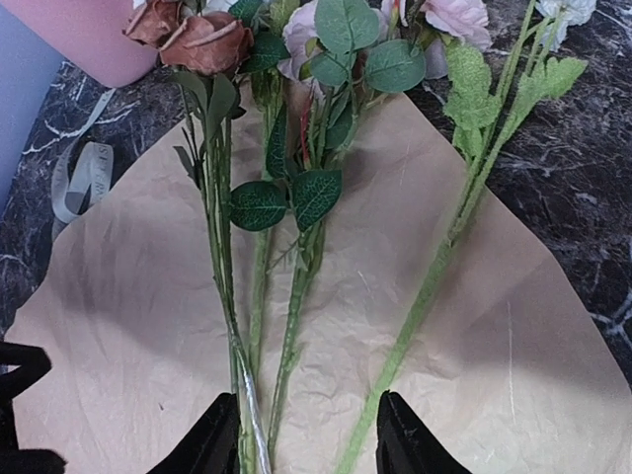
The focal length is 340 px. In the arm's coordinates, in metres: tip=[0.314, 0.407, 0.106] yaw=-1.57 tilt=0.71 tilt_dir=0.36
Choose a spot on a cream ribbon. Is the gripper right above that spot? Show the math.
Cream ribbon: at (84, 178)
Where the gripper would land: (357, 363)
Gap right in the picture ≈ -0.269 m
Gap up in the picture ≈ 0.155 m
Picture right, in the arm's axes = (cos(yaw), sin(yaw)) = (cos(-1.57), sin(-1.57)) = (0.001, -1.000)
Picture up, in the arm's axes = (-sin(yaw), cos(yaw)) = (1.000, 0.001)
Move = gap right · picture right + gap up · picture up = -0.269 · (0.001, -1.000) + 0.155 · (1.000, 0.001) = (0.155, 0.269) m
Goal = tip + move = (0.314, 0.407) + (0.155, 0.269) = (0.469, 0.676) m
Length of the move = √(0.155² + 0.269²) = 0.310 m
Lined up (within 0.02 m)? 0.310 ≥ 0.02, so no
